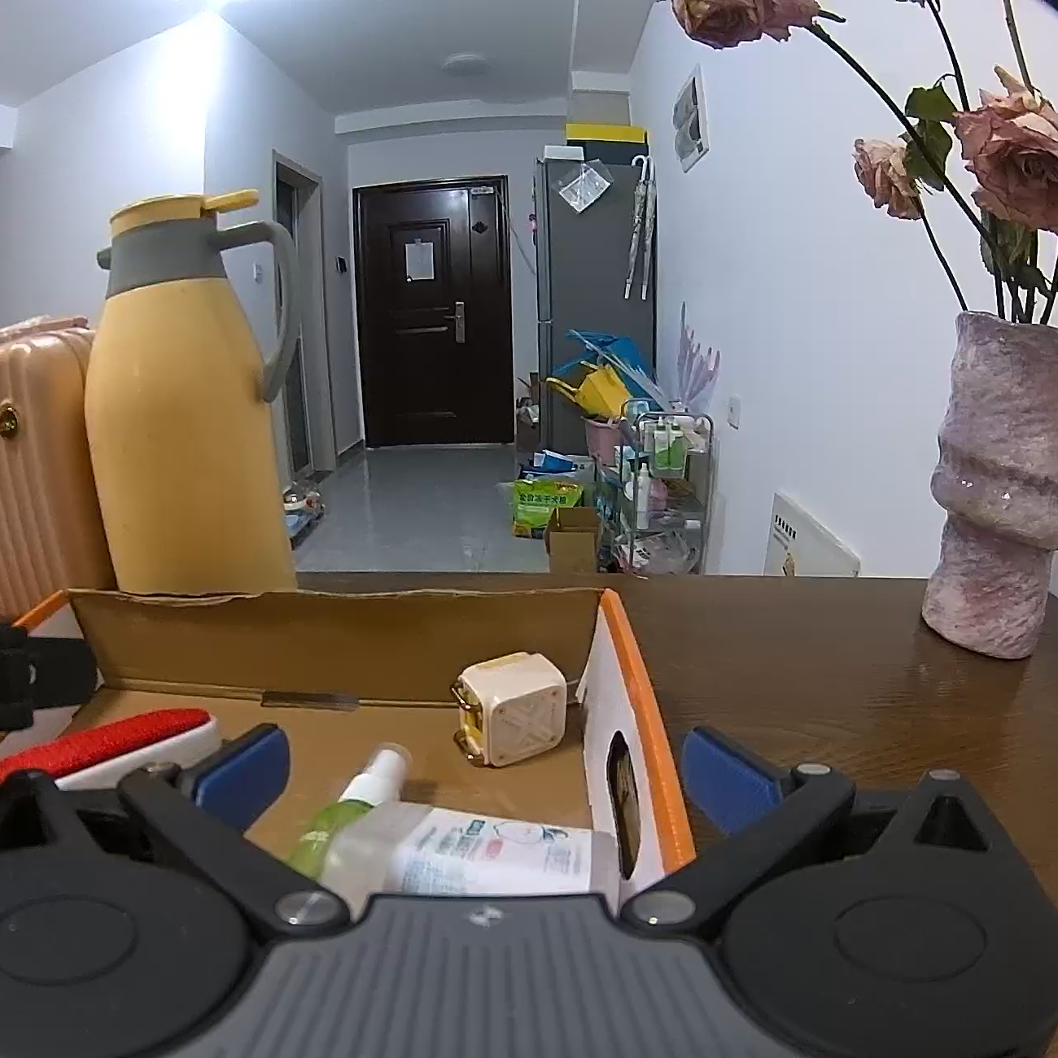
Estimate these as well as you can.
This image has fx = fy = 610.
**Turning the picture 90 degrees clockwise into portrait, which half would hold the box at pixel 325,636, the bottom or top?**
top

**To turn away from the box at pixel 325,636, should the wrist camera pan left or right?**
right

